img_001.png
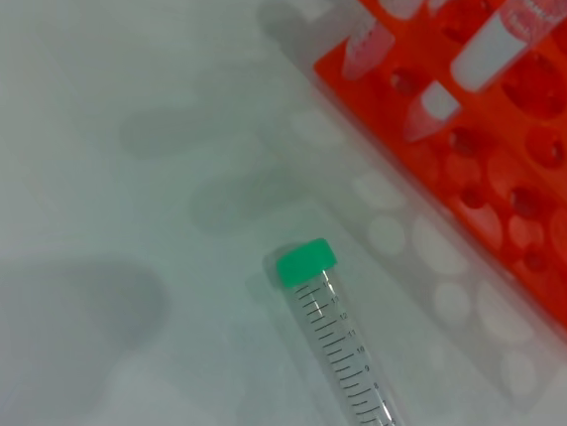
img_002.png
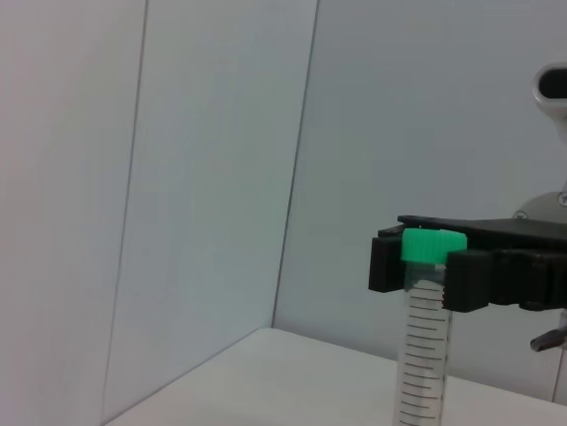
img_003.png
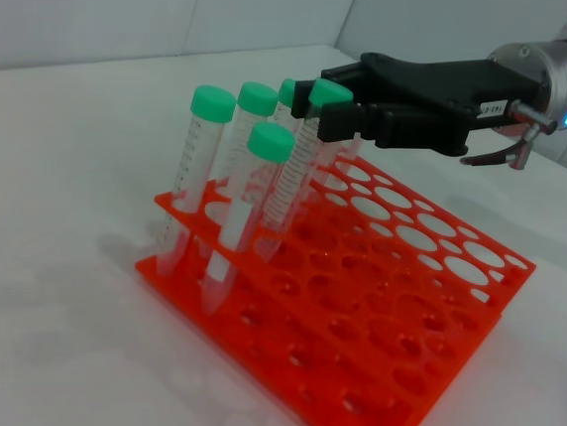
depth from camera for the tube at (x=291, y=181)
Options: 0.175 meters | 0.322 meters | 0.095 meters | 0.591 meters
0.322 meters

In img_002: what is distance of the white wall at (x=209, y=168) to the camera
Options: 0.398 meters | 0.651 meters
0.651 meters

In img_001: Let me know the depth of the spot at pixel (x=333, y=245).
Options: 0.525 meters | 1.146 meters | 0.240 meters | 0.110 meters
0.240 meters

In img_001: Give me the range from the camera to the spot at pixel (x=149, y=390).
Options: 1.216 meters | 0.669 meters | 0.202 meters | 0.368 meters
0.202 meters

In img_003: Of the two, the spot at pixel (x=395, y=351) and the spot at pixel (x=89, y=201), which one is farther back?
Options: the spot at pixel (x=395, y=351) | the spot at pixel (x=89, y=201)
the spot at pixel (x=89, y=201)

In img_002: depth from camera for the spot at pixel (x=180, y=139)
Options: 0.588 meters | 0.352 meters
0.588 meters

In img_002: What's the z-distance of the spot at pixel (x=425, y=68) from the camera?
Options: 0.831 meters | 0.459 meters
0.831 meters

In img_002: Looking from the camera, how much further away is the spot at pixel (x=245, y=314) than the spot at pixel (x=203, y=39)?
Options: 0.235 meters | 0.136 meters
0.235 meters

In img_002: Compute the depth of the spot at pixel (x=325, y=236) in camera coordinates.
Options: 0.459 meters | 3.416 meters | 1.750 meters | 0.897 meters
0.897 meters

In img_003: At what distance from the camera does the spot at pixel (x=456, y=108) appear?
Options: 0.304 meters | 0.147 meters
0.304 meters

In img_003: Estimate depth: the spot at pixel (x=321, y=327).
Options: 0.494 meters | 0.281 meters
0.281 meters

